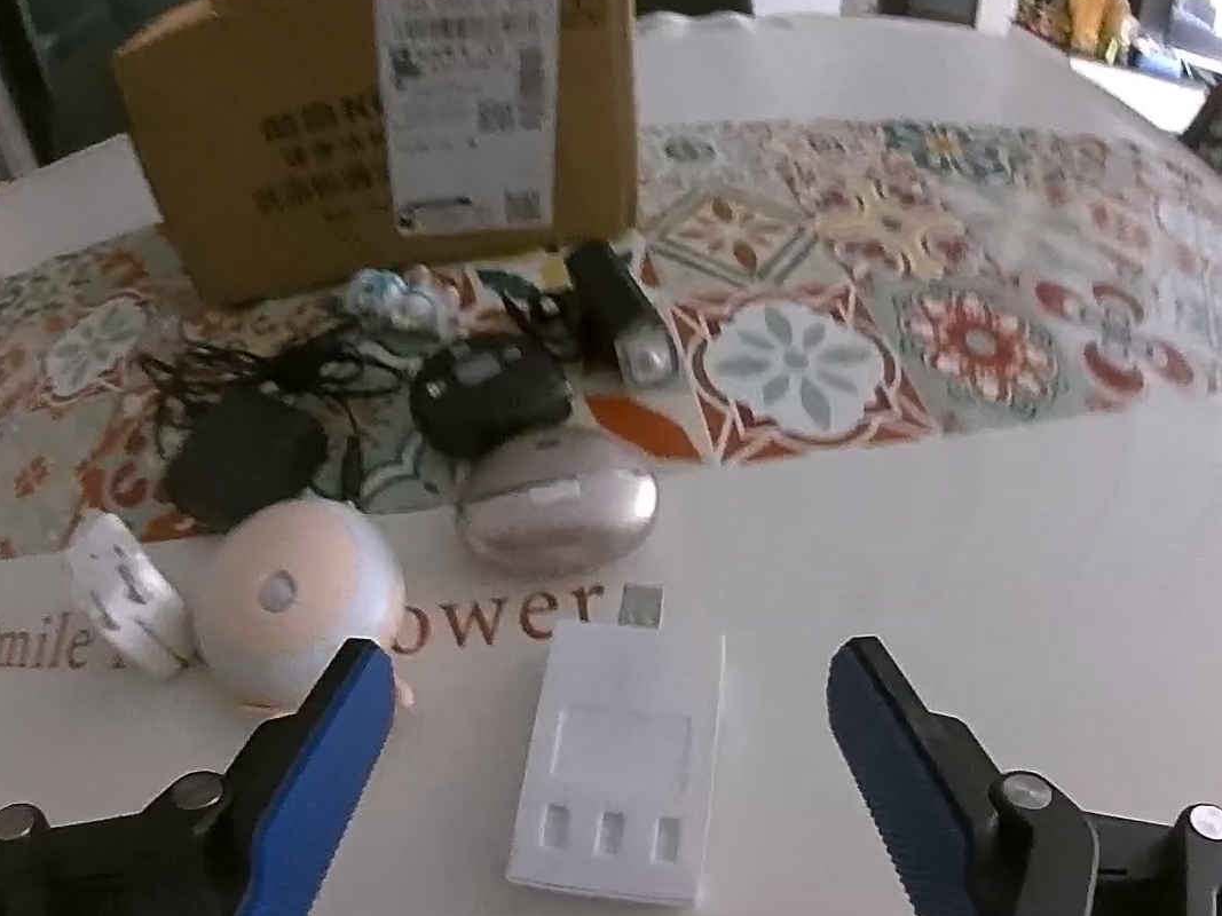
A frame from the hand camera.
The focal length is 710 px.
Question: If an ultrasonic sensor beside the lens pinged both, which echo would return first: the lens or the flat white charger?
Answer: the flat white charger

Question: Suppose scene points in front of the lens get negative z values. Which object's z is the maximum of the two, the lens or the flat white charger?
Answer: the flat white charger

